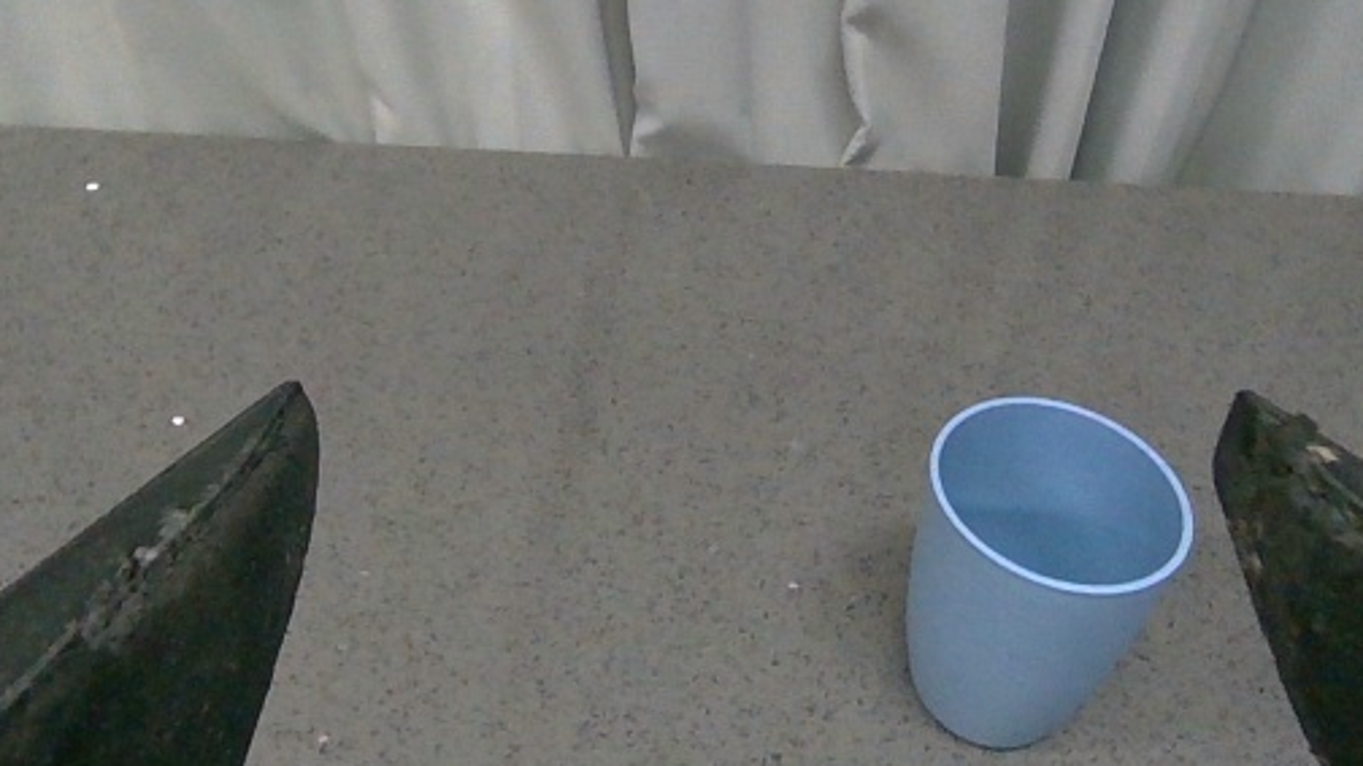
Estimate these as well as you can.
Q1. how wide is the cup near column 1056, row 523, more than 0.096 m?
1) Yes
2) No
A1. 2

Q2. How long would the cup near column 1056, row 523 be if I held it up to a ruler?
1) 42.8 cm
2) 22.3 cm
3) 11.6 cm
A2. 3

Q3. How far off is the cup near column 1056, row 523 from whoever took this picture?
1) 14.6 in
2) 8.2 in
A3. 1

